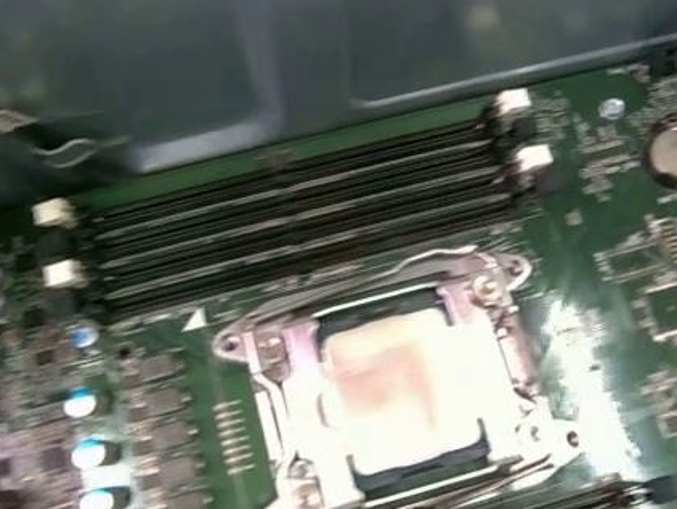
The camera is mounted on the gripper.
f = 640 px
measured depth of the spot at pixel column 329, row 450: 183 mm
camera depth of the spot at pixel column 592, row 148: 217 mm
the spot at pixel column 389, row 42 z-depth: 187 mm
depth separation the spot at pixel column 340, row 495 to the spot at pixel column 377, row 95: 32 mm
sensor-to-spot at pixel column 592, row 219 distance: 210 mm
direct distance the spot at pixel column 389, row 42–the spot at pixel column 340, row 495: 131 mm
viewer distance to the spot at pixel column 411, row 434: 182 mm
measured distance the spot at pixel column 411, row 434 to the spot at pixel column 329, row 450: 24 mm
